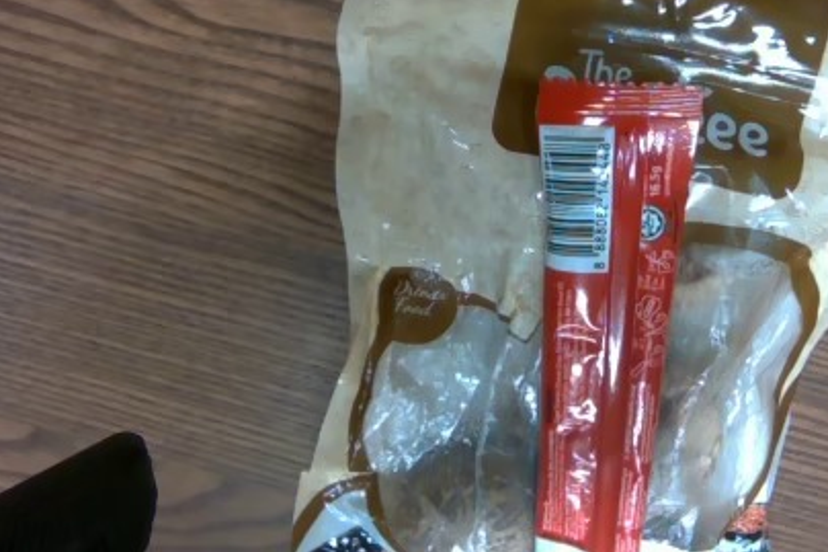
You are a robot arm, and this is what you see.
so is the brown pouch near <447, 70> more than 20 cm from the fingertips in a straight line or what? Return a boolean.
Answer: False
In comparison with the brown pouch near <447, 70>, is the red stick near <597, 337> positioned left or right in the photo?
Answer: Right
Going by the picture alone, is the brown pouch near <447, 70> up or down from the red stick near <597, 337>? One word.
Answer: Up
